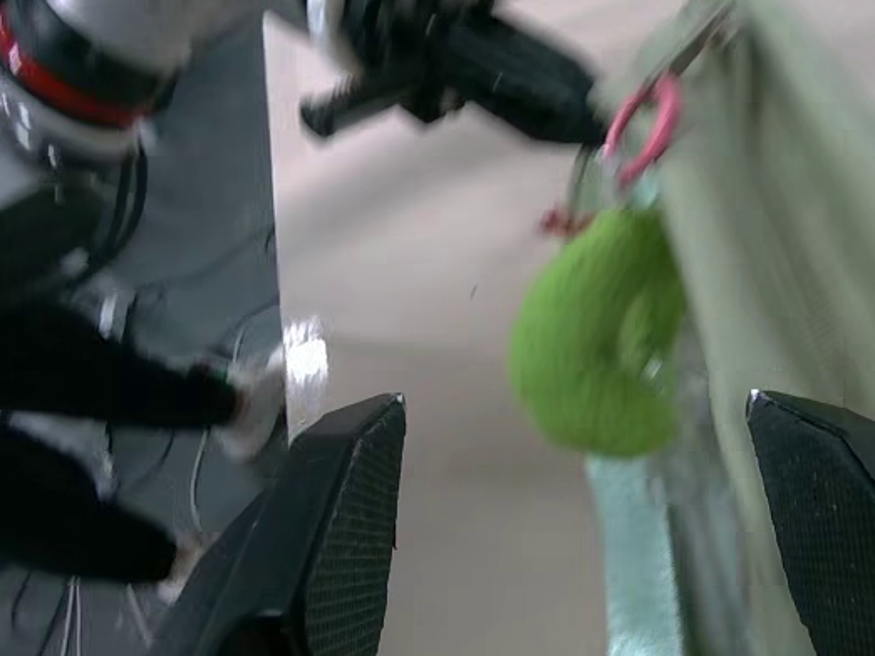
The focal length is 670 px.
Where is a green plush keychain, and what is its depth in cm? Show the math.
Location: (600, 314)
Endpoints: (587, 452), (607, 212)
Span in the image = √((607 − 587)² + (452 − 212)²) = 241 px
Physical span ≈ 5.0 cm
Depth = focal length × physical span / span in the image = 670 × 5.0 / 241 = 13.9 cm
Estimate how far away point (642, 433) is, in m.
0.137
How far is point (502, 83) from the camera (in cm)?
20.6
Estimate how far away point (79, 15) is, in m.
0.240
